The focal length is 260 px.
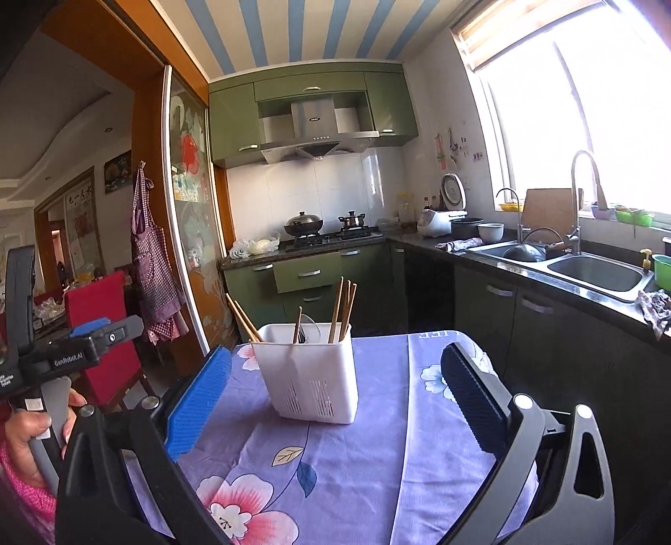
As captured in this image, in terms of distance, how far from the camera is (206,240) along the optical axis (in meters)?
1.645

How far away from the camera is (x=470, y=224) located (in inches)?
47.55

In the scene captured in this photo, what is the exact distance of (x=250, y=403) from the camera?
0.431 metres

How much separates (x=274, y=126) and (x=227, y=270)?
140.7 centimetres

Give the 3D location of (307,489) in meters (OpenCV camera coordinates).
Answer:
(-0.033, 0.270, 0.244)

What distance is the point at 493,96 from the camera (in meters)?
1.140

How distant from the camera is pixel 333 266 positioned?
70.46 inches

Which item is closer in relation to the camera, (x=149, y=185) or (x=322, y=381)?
(x=322, y=381)

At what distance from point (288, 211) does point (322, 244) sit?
0.626 metres

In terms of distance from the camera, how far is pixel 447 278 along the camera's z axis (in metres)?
1.135

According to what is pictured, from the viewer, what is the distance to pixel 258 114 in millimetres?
1721

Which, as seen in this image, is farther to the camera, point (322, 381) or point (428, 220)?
point (428, 220)

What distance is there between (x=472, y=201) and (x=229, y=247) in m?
1.953

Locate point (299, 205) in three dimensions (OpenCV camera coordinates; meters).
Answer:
(-0.314, -0.659, 2.301)

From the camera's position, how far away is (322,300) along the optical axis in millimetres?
1935

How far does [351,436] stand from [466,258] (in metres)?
0.848

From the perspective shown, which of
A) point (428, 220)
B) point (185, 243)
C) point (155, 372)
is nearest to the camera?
point (185, 243)

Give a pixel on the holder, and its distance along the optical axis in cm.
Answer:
[310,373], 33.7 cm
